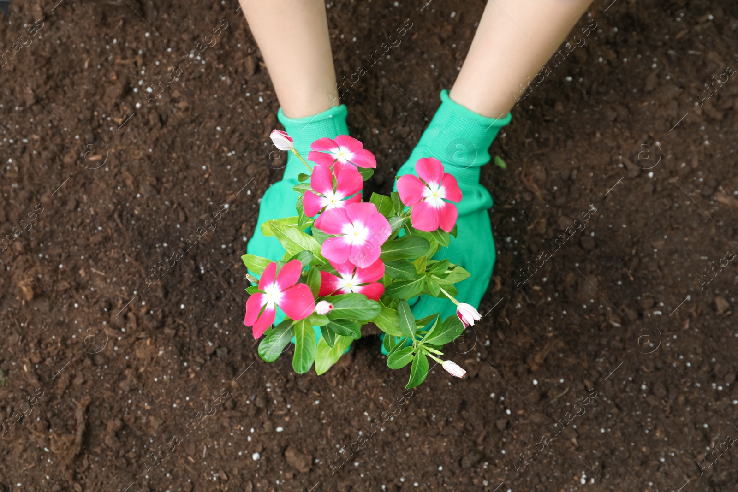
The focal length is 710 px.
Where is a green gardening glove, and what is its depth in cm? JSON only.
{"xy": [473, 219], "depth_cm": 66.5}
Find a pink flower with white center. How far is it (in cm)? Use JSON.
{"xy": [278, 297], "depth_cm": 45.0}
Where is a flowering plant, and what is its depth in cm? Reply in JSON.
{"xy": [360, 263], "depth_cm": 44.3}
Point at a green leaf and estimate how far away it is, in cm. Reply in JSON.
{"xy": [296, 240], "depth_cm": 50.8}
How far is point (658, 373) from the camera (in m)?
0.707
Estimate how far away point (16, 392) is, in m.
0.714
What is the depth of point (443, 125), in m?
0.660
